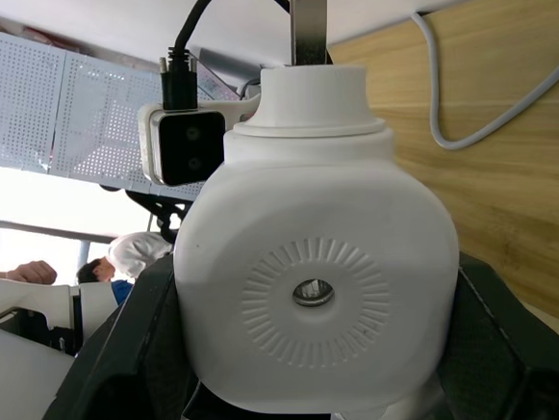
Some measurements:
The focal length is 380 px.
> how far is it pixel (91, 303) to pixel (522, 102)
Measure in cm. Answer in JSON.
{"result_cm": 38.9}
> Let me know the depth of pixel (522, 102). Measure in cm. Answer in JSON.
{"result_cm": 29.5}
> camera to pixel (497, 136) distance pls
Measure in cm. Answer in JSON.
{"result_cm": 31.9}
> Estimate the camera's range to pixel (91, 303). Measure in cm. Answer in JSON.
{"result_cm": 31.2}
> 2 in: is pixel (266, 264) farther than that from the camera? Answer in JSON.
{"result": true}
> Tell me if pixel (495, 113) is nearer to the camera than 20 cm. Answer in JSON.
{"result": false}
